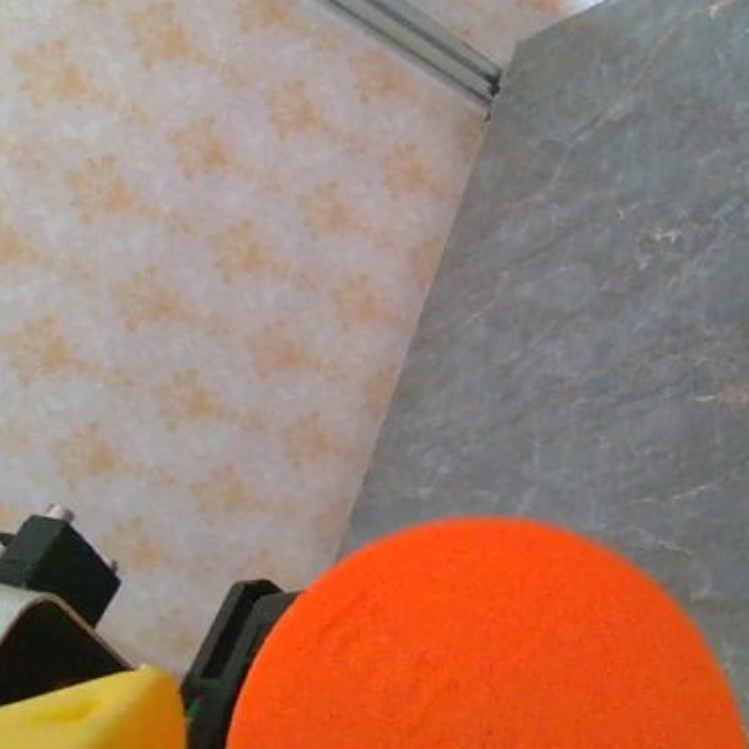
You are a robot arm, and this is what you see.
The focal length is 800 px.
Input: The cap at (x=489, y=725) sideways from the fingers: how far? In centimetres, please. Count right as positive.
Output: +0.2
